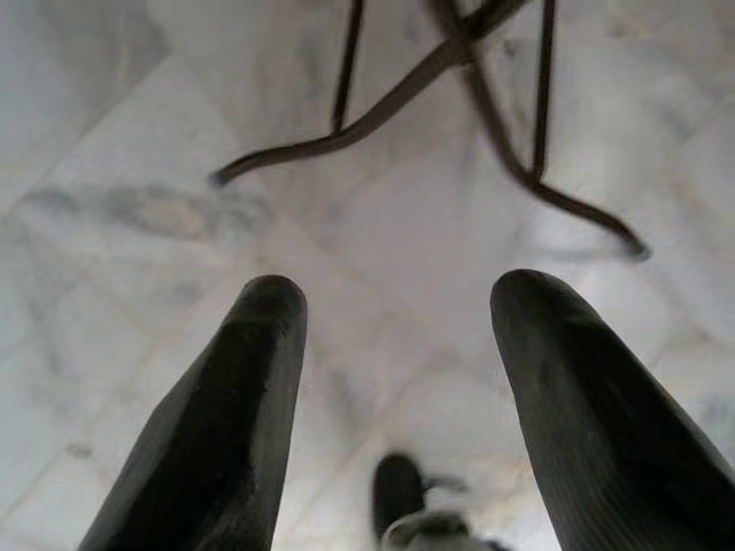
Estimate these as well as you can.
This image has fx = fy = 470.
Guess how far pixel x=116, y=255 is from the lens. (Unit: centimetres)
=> 66.9 cm
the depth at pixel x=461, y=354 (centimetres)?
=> 63.5 cm
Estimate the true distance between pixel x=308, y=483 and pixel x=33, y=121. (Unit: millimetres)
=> 712 mm
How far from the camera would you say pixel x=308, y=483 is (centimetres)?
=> 60.8 cm
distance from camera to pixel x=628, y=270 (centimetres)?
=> 65.2 cm
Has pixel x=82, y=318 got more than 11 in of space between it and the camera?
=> yes
